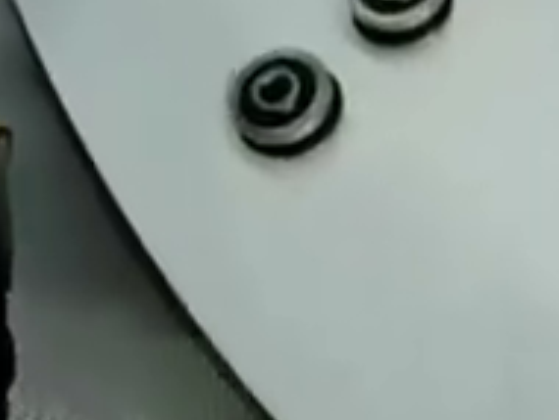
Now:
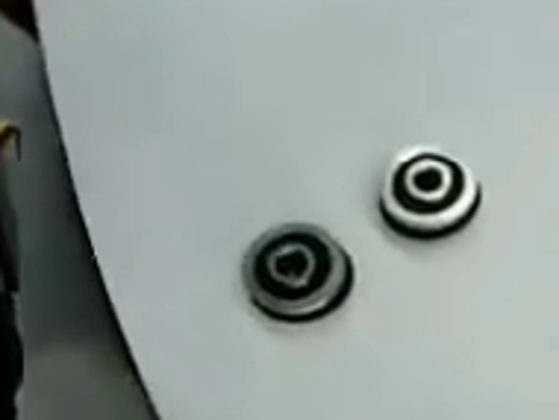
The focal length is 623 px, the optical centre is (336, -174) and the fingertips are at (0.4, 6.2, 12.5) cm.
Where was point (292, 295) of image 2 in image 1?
[280, 121]
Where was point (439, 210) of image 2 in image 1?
[411, 7]
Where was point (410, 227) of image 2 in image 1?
[385, 32]
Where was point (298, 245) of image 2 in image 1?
[281, 70]
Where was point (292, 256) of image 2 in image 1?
[276, 83]
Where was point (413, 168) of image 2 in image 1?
out of view
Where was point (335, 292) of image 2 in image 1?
[324, 114]
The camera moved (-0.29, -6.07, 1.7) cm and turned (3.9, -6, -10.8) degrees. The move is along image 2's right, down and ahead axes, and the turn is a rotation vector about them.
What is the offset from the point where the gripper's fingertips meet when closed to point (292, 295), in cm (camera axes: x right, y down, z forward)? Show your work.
Match in image 1: (280, 121)
Lens distortion: too large to triangulate
Depth by eye ≈ 18.8 cm
Right of the camera ≈ -1.6 cm
Down from the camera ≈ 17.9 cm
From the fingertips = (right, down, depth) - fingertips = (-1.6, 17.9, 18.8) - (0.4, 6.2, 12.5) = (-2.0, 11.7, 6.3) cm
Between the fingers? no
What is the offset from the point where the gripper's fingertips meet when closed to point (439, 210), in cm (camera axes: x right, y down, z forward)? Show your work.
Match in image 1: (411, 7)
Lens distortion: too large to triangulate
Depth by eye ≈ 21.6 cm
Right of the camera ≈ 4.2 cm
Down from the camera ≈ 15.6 cm
From the fingertips = (right, down, depth) - fingertips = (4.2, 15.6, 21.6) - (0.4, 6.2, 12.5) = (3.8, 9.4, 9.1) cm
Between the fingers? no
